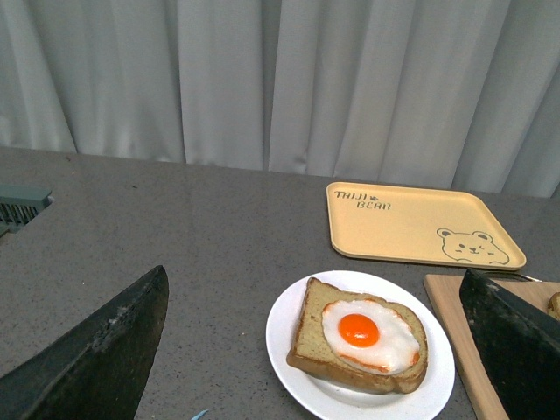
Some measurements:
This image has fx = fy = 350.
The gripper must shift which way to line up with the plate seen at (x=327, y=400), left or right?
Right, that's it.
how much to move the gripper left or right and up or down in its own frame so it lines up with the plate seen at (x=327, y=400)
Move the gripper 36 millimetres right and 243 millimetres down.
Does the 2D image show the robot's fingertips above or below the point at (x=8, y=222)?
In the 2D image, the robot's fingertips are below the point at (x=8, y=222).
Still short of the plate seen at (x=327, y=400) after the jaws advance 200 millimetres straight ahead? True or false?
False.
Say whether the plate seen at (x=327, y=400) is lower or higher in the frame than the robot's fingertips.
In the frame, the plate seen at (x=327, y=400) appears lower than the robot's fingertips.
